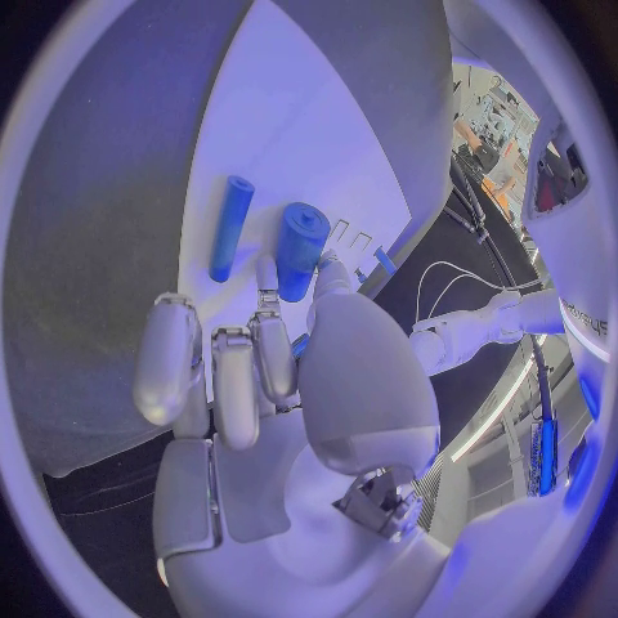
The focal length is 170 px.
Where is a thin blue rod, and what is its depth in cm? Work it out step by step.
Pixel: (232, 228)
Opposite edges: (220, 280), (242, 177)
Apparent size = sqrt((242 - 220)^2 + (280 - 177)^2) = 105 px
Actual size: about 4.9 cm
Distance = focal length * actual size / apparent size = 170 * 4.9 / 105 = 7.9 cm
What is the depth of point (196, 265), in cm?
9.6
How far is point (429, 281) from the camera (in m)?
0.623
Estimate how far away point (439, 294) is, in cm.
60.3
